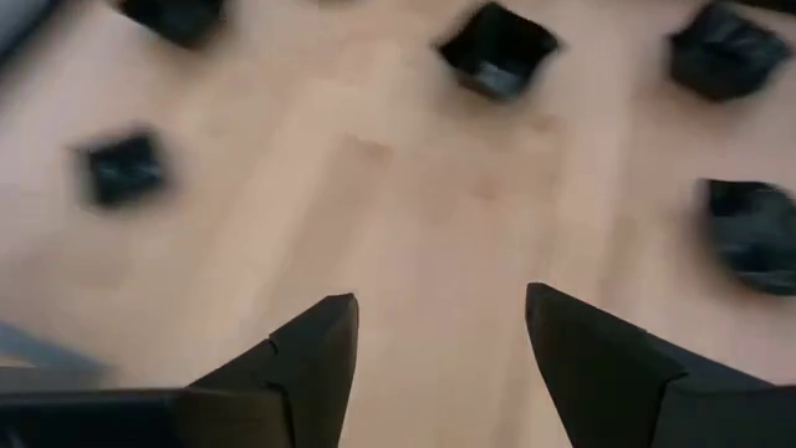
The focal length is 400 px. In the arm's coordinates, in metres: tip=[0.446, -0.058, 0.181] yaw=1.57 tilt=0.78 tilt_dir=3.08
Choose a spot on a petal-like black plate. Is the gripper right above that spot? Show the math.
Petal-like black plate: pixel (750, 209)
Going straight down, the gripper lands at: (400, 367)
Error right in the image ≈ 0.260 m
Error up in the image ≈ 0.109 m
Image right, in the arm's axes = (cos(yaw), sin(yaw)) = (cos(1.57), sin(1.57)) = (0.001, 1.000)
Image up, in the arm's axes = (-sin(yaw), cos(yaw)) = (-1.000, 0.001)
Move = error right × image right + error up × image up = 0.260 × (0.001, 1.000) + 0.109 × (-1.000, 0.001) = (-0.109, 0.260) m
Target = tip + move = (0.446, -0.058) + (-0.109, 0.260) = (0.337, 0.202) m
Distance to move = √((-0.109)² + 0.260²) = 0.282 m
Lined up (within 0.02 m)? 0.282 ≥ 0.02, so no
